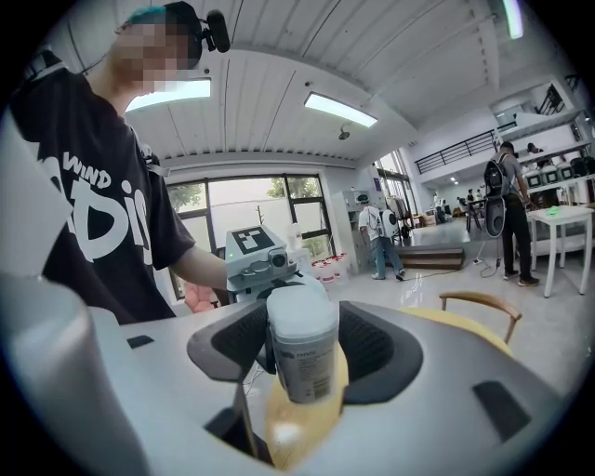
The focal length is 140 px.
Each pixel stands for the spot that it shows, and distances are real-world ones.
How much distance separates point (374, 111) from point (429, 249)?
288.8 cm

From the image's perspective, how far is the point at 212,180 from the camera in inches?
100.75

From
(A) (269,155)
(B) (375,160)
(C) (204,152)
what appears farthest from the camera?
(B) (375,160)

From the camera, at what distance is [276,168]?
2910 millimetres

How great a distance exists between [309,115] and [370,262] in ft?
10.381

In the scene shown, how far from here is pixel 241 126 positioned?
178.2 cm

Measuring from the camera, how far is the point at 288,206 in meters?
3.195

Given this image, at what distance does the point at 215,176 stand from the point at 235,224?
1.110 metres

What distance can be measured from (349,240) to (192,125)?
11.403ft

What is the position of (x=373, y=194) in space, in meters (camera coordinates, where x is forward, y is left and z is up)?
(3.485, -1.918, 1.054)

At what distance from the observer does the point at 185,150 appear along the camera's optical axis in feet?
5.961

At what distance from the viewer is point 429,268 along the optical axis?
202.4cm

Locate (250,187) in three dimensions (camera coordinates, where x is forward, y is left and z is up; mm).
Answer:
(2902, 1131, 1023)

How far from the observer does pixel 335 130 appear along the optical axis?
7.627ft

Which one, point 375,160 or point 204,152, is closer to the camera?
point 204,152

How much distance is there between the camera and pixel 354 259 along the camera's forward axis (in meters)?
2.906

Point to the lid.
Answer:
[303, 310]

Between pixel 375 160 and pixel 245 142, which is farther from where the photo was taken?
pixel 375 160
